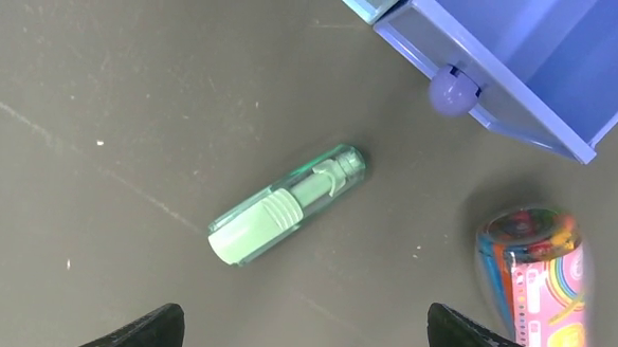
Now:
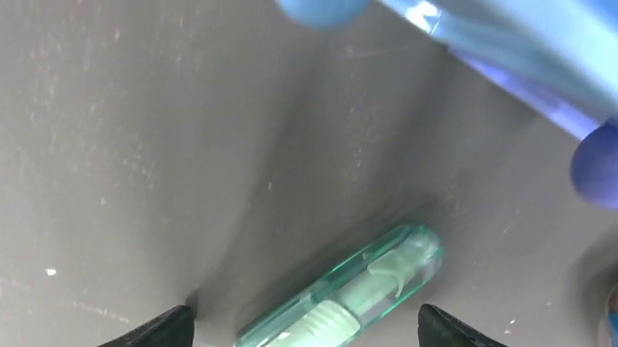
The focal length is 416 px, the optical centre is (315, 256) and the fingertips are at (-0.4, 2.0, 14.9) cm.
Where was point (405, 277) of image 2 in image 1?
[337, 180]
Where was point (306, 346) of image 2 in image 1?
[263, 224]
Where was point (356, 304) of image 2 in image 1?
[301, 195]
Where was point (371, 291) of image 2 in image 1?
[313, 187]
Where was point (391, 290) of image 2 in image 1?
[327, 189]
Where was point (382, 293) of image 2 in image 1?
[321, 190]
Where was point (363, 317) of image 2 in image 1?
[306, 209]
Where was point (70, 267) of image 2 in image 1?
[113, 141]
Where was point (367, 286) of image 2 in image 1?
[310, 182]
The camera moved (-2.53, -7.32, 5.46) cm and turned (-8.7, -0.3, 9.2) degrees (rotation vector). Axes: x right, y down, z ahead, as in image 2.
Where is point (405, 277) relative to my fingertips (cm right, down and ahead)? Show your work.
Same point in image 1: (337, 180)
Lens distortion: small
Without the rotation = (337, 180) rotated by (8.7, 0.3, -9.2) degrees = (322, 110)
Shift in y = 110 - 277 = -167 px
Pixels from centre = 110 - 256 = -146 px
Depth = (focal length * move down - pixels from centre * move ahead) / shift = (416 * (-7.32) - (-146) * 5.46) / (-167) = (-3045.12 - (-797.16)) / (-167) = -2247.96 / (-167) = 13.5 cm
Right of the camera = (x - centre x) * depth / focal length = (405 - 315) * 13.5 / 416 = 2.9 cm
Down from the camera = (y - centre y) * depth / focal length = (277 - 256) * 13.5 / 416 = 0.7 cm
Offset = (right, down, depth) - fingertips = (2.9, 0.7, 13.5) - (-0.4, 2.0, 14.9) = (3.3, -1.3, -1.4) cm
Between the fingers? no
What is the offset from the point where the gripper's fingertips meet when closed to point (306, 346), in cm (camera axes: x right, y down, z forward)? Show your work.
Same point in image 1: (263, 224)
Lens distortion: small
Without the rotation = (263, 224) rotated by (8.7, 0.3, -9.2) degrees = (254, 168)
Shift in y = 168 - 346 = -178 px
Pixels from centre = 168 - 256 = -88 px
Depth = (focal length * move down - pixels from centre * move ahead) / shift = (416 * (-7.32) - (-88) * 5.46) / (-178) = (-3045.12 - (-480.48)) / (-178) = -2564.64 / (-178) = 14.4 cm
Right of the camera = (x - centre x) * depth / focal length = (306 - 315) * 14.4 / 416 = -0.3 cm
Down from the camera = (y - centre y) * depth / focal length = (346 - 256) * 14.4 / 416 = 3.1 cm
Offset = (right, down, depth) - fingertips = (-0.3, 3.1, 14.4) - (-0.4, 2.0, 14.9) = (0.1, 1.1, -0.5) cm
Between the fingers? yes
